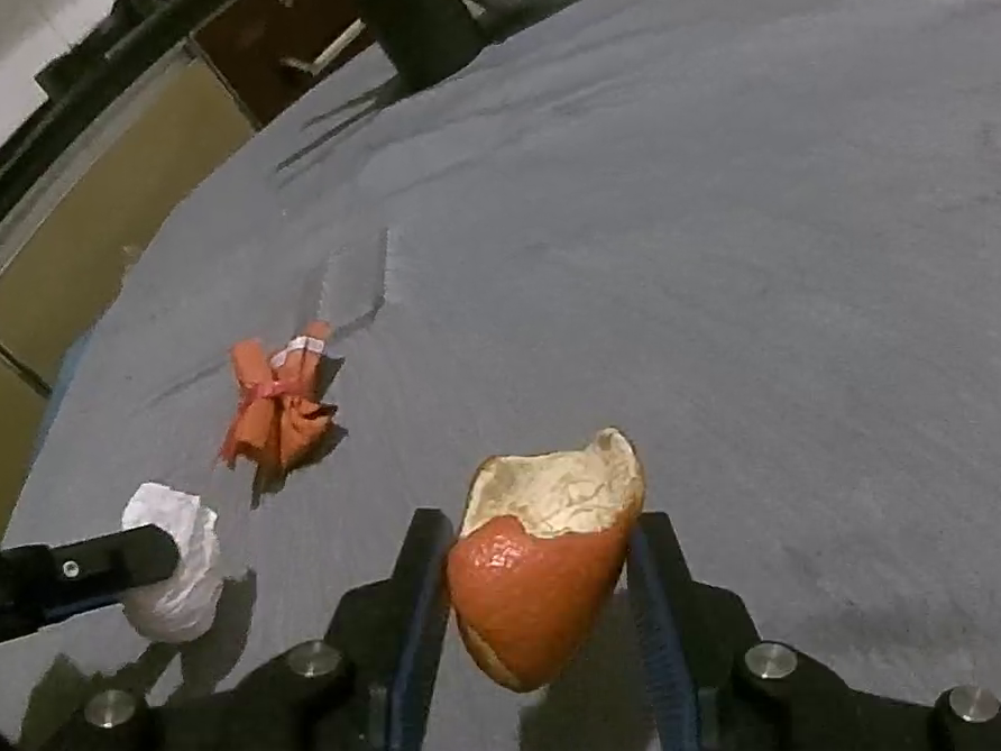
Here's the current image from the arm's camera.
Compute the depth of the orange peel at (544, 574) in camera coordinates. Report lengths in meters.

The depth of the orange peel at (544, 574) is 0.107 m.

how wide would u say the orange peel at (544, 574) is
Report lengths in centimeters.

Side to side, the width of the orange peel at (544, 574) is about 2.9 cm.

